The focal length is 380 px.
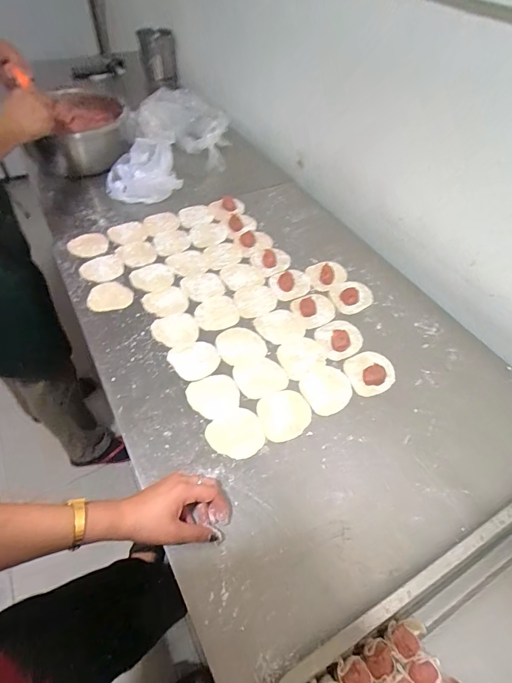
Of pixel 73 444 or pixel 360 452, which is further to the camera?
pixel 73 444

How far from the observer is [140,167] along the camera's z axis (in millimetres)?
881

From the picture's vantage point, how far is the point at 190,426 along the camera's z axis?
0.550 meters

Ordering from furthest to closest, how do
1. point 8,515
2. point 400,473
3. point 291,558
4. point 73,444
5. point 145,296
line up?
point 73,444 > point 145,296 > point 400,473 > point 291,558 > point 8,515

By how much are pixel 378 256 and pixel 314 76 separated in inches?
20.41

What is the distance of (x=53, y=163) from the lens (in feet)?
3.327

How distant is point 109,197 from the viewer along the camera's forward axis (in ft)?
2.927

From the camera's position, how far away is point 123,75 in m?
1.350

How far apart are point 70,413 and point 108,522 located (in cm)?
80.2

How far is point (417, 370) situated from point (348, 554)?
307mm

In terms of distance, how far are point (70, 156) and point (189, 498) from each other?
939 millimetres

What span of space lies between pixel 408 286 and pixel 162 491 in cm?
57.3

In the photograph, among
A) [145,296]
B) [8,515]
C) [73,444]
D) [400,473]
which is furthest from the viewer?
[73,444]

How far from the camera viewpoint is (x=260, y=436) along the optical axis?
1.780 feet

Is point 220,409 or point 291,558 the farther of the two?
point 220,409

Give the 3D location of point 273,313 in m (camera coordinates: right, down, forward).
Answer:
(0.031, -0.052, 0.694)

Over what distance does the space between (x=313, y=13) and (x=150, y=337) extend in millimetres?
892

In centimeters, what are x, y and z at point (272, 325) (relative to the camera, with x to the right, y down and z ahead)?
(3.0, -2.9, 67.7)

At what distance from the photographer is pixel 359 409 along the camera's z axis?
575 mm

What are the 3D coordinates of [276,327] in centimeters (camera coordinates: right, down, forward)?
(3.6, -2.5, 67.5)

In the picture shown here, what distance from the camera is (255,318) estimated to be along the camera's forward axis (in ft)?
2.245

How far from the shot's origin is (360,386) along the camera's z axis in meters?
0.601

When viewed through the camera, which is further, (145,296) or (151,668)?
(151,668)
